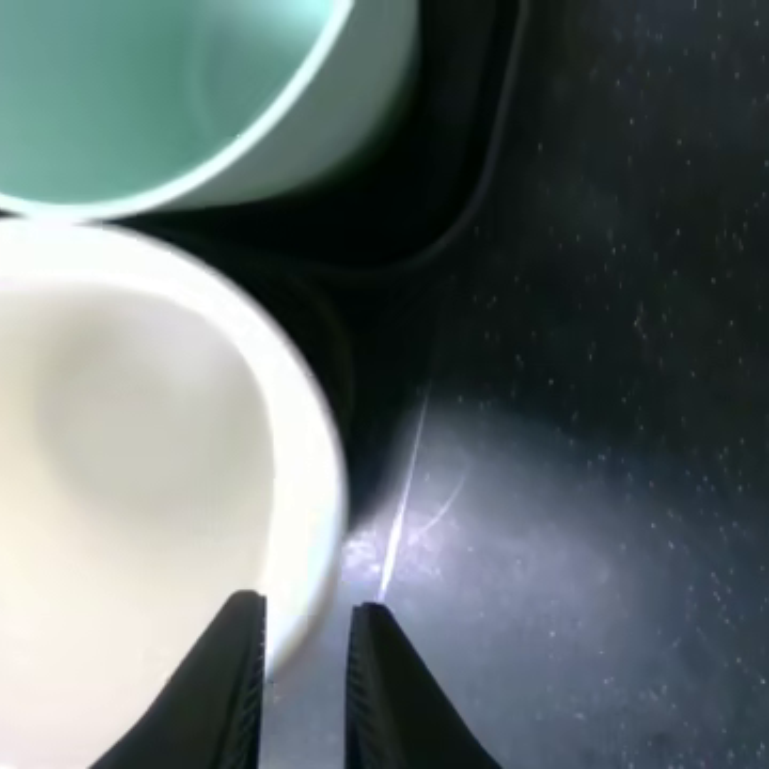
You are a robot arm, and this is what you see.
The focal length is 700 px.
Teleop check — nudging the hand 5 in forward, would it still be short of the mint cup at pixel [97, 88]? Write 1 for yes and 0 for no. 0
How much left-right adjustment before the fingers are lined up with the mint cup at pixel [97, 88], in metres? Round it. Probably 0.04 m to the left.
